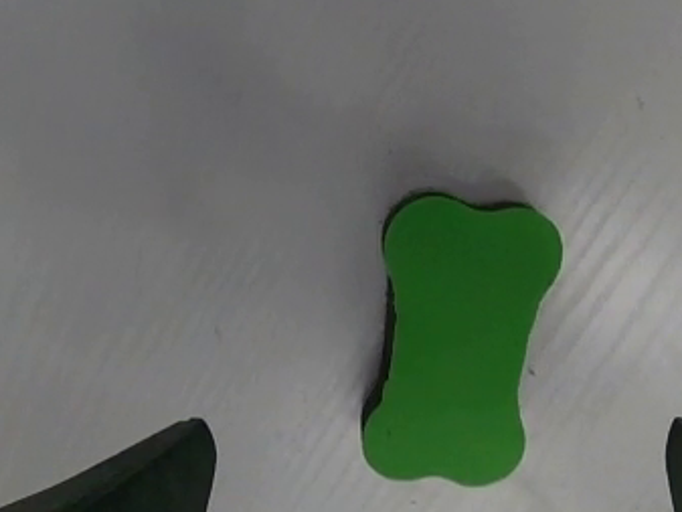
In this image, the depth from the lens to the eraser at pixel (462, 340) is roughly 19 centimeters.
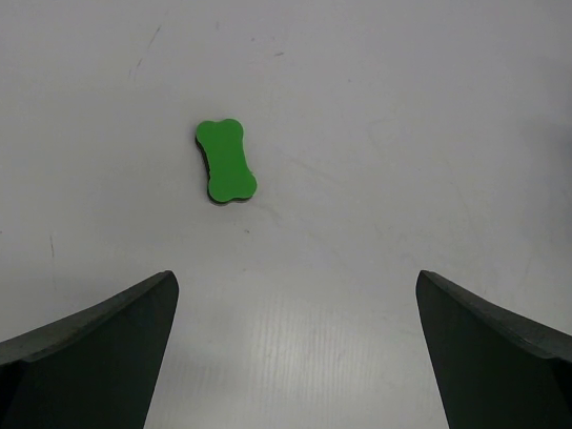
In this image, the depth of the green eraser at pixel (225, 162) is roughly 36 centimeters.
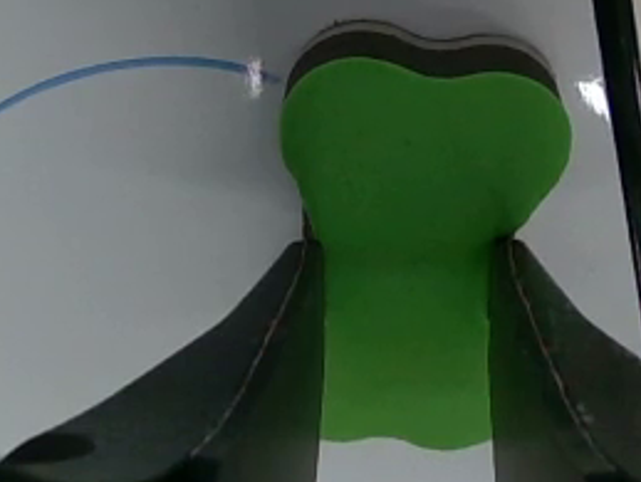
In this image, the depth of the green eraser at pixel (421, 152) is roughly 15 centimeters.
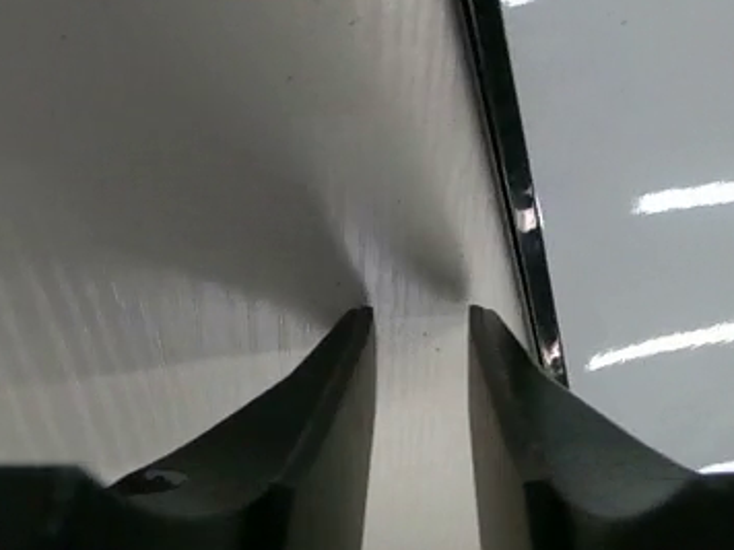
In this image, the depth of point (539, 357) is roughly 16 centimeters.
